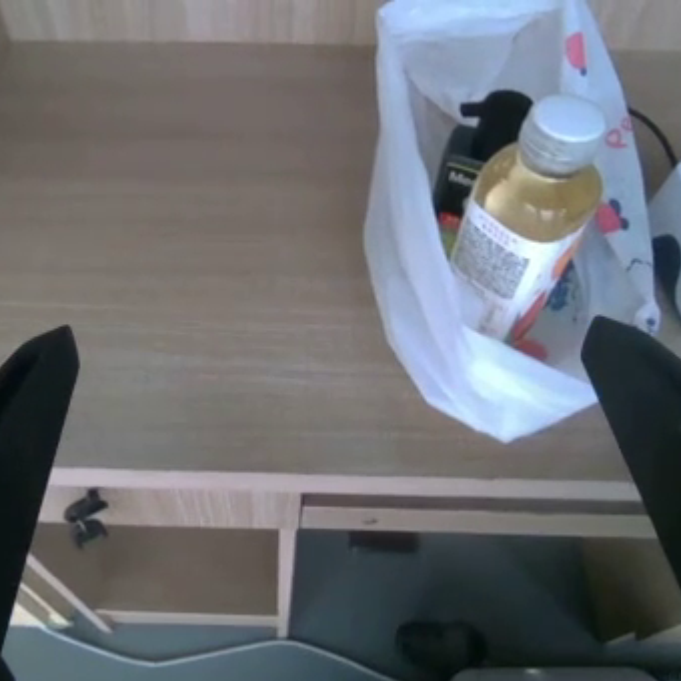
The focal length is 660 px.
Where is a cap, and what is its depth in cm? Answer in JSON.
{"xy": [561, 131], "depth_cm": 32.2}
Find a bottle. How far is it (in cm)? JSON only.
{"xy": [535, 193], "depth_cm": 34.5}
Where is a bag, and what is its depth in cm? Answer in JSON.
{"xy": [463, 49], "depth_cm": 51.4}
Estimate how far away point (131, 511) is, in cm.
51.1
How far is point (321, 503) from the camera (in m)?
0.502
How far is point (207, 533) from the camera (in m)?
1.000
